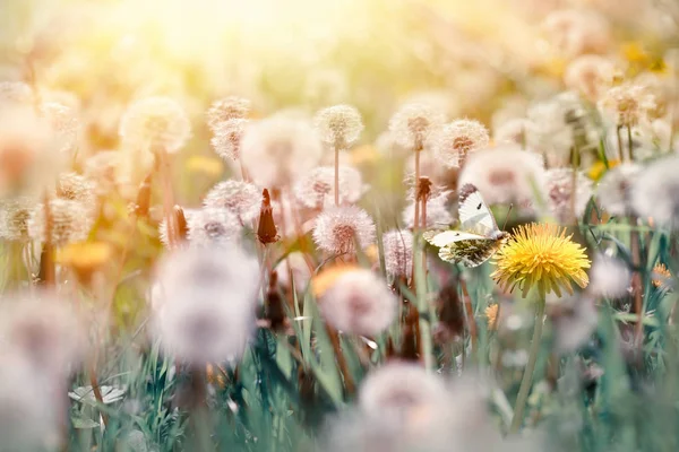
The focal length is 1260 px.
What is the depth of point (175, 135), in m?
0.55
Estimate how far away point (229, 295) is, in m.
0.48
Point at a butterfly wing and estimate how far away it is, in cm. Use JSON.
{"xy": [475, 213], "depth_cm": 56.7}
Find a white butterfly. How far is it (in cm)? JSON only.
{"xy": [470, 232], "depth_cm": 56.4}
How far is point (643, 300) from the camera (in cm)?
59.7
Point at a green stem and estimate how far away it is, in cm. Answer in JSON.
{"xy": [529, 370], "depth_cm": 46.0}
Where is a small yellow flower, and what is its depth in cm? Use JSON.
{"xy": [541, 261], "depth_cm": 49.4}
